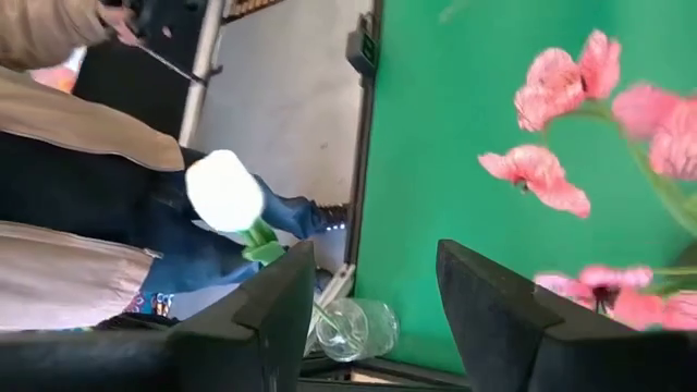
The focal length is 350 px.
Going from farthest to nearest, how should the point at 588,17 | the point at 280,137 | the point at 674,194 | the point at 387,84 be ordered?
the point at 280,137, the point at 387,84, the point at 588,17, the point at 674,194

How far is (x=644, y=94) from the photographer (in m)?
0.360

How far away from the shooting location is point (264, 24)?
2183 mm

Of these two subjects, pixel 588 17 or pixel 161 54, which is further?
pixel 161 54

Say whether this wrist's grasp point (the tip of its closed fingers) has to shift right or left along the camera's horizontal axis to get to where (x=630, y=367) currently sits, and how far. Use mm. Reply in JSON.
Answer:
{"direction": "right", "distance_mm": 26}

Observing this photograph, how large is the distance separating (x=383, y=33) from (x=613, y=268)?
44.6 cm

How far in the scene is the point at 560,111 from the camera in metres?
0.395

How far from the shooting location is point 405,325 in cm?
41.5

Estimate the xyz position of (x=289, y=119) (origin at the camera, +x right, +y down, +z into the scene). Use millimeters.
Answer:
(-296, -386, 1823)

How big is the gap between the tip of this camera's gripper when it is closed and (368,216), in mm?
374

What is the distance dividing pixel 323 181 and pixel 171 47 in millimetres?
1417

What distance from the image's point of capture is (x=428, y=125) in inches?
18.76

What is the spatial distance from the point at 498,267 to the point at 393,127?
0.437m

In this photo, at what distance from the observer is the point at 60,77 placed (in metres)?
1.551

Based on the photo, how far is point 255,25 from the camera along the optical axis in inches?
87.77

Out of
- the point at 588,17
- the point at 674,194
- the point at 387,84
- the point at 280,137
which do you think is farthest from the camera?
the point at 280,137

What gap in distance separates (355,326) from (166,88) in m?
2.171

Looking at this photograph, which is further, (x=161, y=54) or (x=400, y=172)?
(x=161, y=54)

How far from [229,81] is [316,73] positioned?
2.332 feet

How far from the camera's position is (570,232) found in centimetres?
35.7

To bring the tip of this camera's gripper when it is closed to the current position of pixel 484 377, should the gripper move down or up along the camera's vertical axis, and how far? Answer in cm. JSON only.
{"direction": "down", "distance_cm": 2.4}

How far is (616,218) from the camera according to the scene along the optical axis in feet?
1.118

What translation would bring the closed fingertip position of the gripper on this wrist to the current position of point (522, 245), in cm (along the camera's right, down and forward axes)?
(17.7, 3.6, 26.7)

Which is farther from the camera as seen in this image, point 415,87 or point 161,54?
point 161,54

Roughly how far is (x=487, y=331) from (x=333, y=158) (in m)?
1.526

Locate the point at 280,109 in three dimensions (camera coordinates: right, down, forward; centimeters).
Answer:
(-35.2, -45.1, 188.2)

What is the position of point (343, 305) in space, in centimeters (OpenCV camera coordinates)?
(-0.3, 11.9, 37.8)
